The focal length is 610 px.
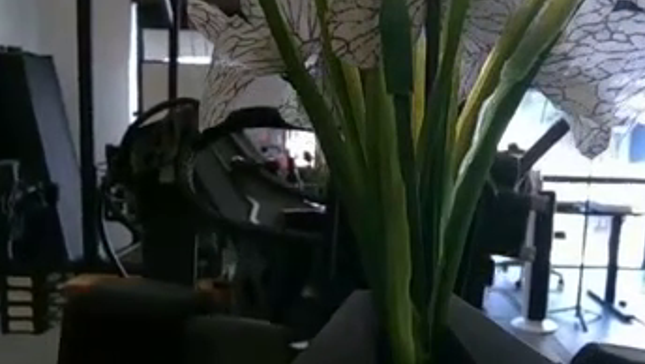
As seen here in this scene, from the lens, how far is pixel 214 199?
0.398 meters

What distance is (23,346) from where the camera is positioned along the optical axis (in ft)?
11.371

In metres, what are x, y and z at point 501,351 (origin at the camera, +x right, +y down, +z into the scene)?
(0.023, 0.022, 0.077)

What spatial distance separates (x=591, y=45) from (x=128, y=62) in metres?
5.125

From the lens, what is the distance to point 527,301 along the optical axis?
3860 mm

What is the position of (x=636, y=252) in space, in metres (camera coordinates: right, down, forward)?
(2.482, 0.553, 4.625)

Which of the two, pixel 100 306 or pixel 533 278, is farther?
pixel 533 278

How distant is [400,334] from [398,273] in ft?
0.033

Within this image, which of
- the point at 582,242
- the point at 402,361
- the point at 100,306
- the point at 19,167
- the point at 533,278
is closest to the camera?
the point at 402,361

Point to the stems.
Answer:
[409, 226]

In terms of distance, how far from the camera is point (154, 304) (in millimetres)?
179

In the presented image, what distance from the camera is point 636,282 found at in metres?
4.605

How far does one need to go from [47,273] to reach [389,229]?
1.837 m

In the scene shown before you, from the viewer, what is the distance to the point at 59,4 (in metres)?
5.082

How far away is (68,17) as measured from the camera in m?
5.095

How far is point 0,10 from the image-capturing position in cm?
451.7
